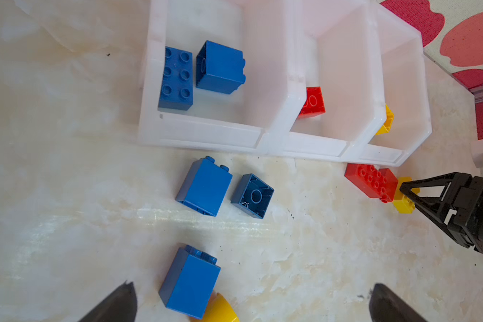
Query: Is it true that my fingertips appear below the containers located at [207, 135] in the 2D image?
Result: Yes.
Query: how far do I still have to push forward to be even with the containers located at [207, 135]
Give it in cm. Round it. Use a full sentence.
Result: The forward distance from the fingertips along the gripper's pointing direction to the containers located at [207, 135] is 13 cm.
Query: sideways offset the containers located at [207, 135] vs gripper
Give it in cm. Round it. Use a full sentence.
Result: The horizontal offset in the image from the tool tip to the containers located at [207, 135] is 4 cm to the left.
